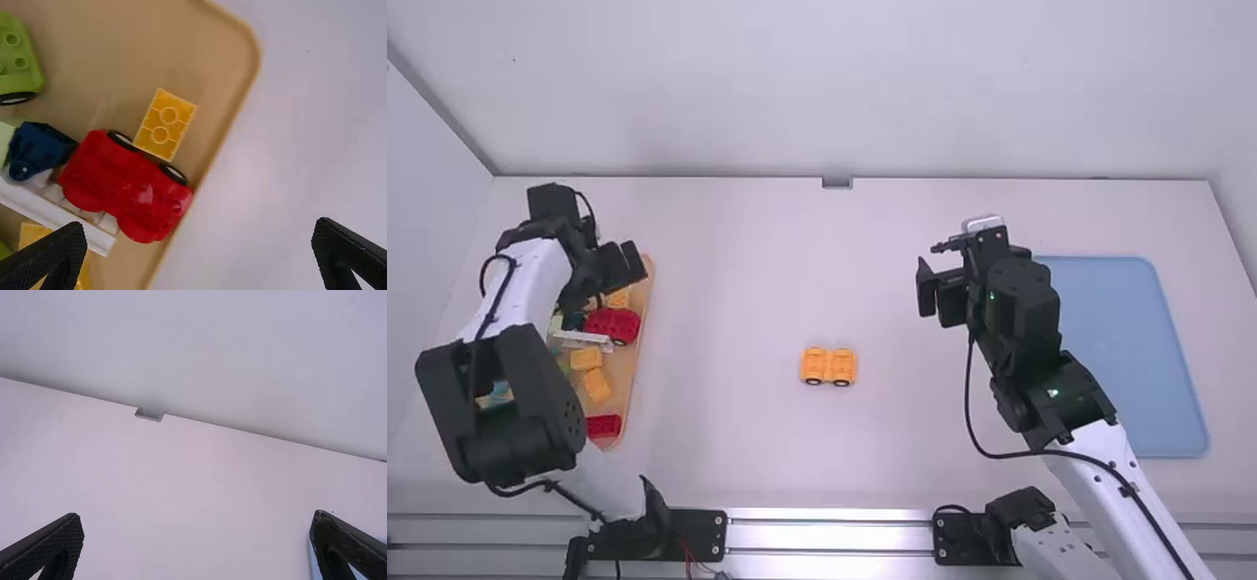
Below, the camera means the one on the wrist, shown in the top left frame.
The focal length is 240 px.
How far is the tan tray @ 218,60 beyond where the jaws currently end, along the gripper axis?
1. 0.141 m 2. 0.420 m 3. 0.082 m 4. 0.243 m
1
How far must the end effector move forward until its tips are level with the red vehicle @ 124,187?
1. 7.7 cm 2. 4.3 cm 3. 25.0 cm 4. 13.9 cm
1
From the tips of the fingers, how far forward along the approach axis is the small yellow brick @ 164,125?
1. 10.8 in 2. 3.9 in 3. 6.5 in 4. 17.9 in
2
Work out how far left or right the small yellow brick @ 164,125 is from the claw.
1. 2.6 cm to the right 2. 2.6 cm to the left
2
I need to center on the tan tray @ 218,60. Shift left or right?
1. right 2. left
1
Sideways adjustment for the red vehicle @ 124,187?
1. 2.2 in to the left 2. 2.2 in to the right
1
